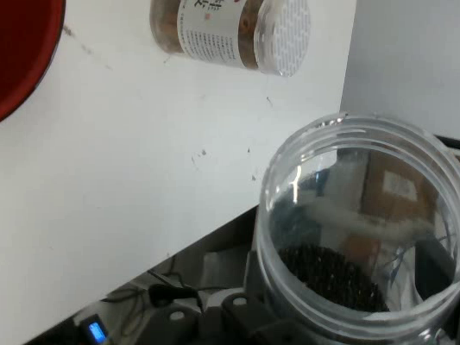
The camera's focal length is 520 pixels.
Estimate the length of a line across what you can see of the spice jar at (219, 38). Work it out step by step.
Actual span ~ 13.0 cm
Edge pixels: (154, 38), (308, 38)
Apparent span = 308 - 154 = 154 px
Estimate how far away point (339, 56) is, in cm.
82.6
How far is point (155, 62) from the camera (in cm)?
45.9
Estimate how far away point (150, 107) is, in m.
0.468
